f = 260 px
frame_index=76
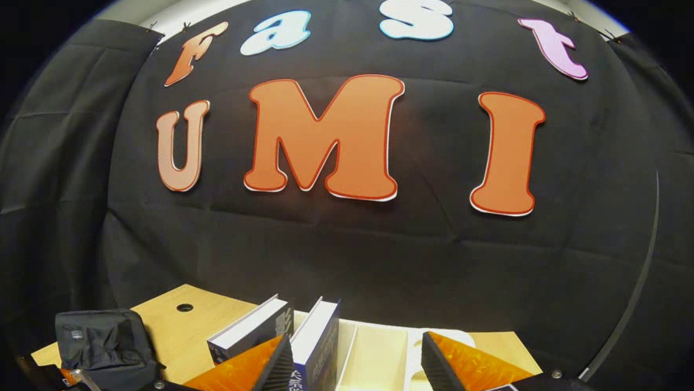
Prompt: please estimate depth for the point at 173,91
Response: I'd say 65.1 cm.

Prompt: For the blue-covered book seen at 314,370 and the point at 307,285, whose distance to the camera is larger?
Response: The point at 307,285 is further.

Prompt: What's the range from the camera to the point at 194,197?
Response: Depth: 65.1 cm.

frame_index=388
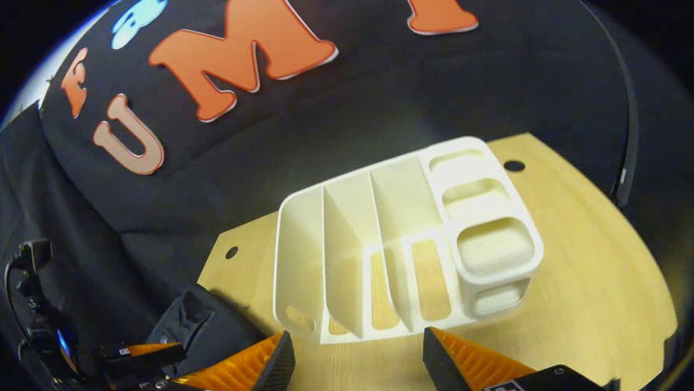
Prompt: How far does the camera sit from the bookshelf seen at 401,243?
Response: 45.6 cm or so.

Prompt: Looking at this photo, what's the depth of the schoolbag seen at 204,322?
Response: Approximately 42.7 cm.

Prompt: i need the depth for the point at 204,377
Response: Close to 7.1 cm.

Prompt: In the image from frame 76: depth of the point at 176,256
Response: It's roughly 70.4 cm from the lens.

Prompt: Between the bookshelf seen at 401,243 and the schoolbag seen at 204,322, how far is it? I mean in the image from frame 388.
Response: Roughly 47.2 cm.

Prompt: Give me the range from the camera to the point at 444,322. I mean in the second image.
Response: Its depth is about 29.1 cm.

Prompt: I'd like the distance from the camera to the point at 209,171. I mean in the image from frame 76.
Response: It's about 62.3 cm away.

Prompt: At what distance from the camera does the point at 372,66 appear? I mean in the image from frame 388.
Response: About 44.1 cm.

